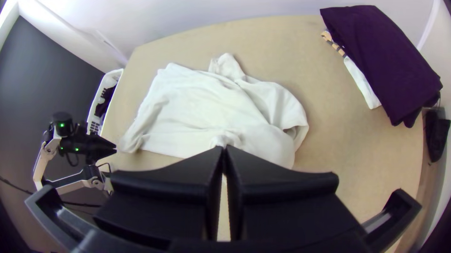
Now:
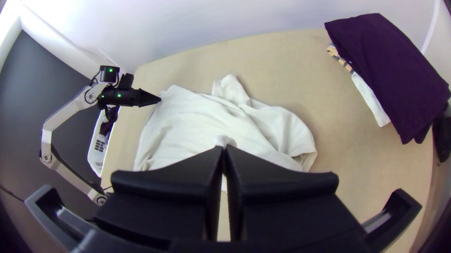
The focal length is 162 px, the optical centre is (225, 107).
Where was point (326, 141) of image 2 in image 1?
[317, 117]
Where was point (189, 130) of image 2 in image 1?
[185, 104]
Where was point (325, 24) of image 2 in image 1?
[321, 10]
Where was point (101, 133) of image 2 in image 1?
[96, 114]
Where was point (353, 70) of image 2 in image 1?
[346, 54]
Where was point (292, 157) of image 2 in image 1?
[285, 130]
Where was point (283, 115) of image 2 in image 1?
[276, 91]
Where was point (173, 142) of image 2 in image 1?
[169, 117]
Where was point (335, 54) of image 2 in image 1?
[329, 39]
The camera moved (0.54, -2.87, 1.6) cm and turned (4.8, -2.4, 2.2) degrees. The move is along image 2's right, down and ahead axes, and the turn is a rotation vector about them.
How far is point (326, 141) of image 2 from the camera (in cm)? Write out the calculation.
In image 1: (317, 117)
Lens distortion: too large to triangulate
Depth: about 26.3 cm
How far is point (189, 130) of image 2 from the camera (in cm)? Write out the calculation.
In image 1: (185, 104)
Lens distortion: small
Corrected for the turn = (185, 104) rotated by (-4.8, 2.4, -2.2) degrees = (192, 119)
Parallax in y = 119 - 130 = -11 px
Pixels from centre = 119 - 107 = 12 px
Depth = (focal length * move down - pixels from centre * move ahead) / parallax = (162 * (-2.87) - 12 * 1.6) / (-11) = (-464.94 - 19.2) / (-11) = -484.14 / (-11) = 44.0 cm
